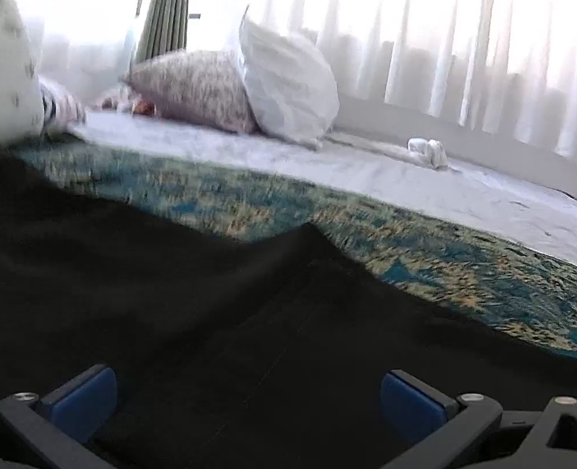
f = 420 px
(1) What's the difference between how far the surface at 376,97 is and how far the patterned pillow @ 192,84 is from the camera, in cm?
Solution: 50.1cm.
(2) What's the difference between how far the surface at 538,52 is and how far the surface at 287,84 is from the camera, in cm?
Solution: 30.1cm.
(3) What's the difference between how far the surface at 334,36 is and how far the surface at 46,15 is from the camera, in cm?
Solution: 35.4cm.
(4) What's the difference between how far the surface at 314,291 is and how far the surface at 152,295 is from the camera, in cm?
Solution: 4.0cm.
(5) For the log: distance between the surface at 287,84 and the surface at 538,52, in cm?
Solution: 109.2cm.
